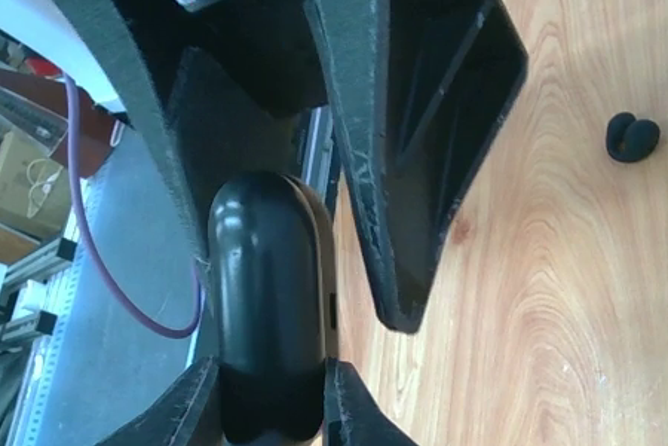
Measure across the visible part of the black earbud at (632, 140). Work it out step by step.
Physical span ≈ 2.4 cm
Edge pixels: (607, 131), (654, 148)
Apparent span = √((654 - 607)² + (148 - 131)²) = 50 px
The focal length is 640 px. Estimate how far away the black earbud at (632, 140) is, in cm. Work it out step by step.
Distance from the camera = focal length · physical span / apparent span = 640 · 2.4 / 50 = 30.7 cm
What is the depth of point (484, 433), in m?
0.324
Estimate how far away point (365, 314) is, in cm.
41.9
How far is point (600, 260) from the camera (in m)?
0.305
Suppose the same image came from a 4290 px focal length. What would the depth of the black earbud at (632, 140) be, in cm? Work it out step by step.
Distance from the camera = focal length · physical span / apparent span = 4290 · 2.4 / 50 = 205.9 cm
